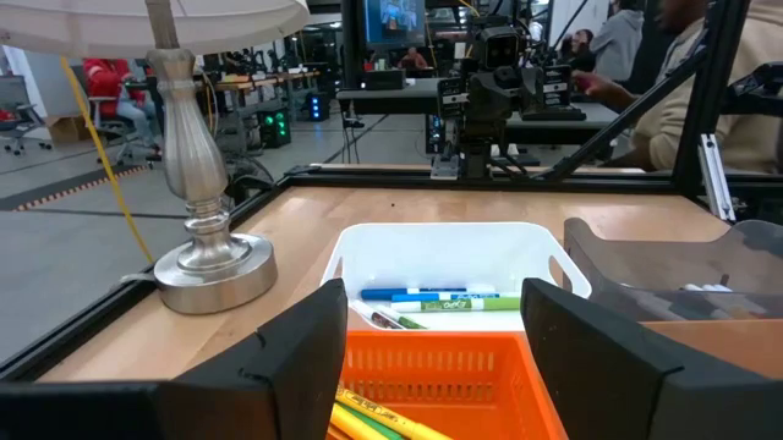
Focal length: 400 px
* **jaw alignment to the yellow marker at (384, 416):** 1.7 cm to the left and 14.6 cm down
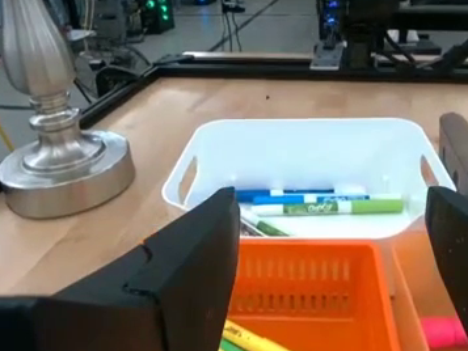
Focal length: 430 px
* **jaw alignment to the yellow marker at (248, 341):** 3.5 cm to the left and 14.3 cm down
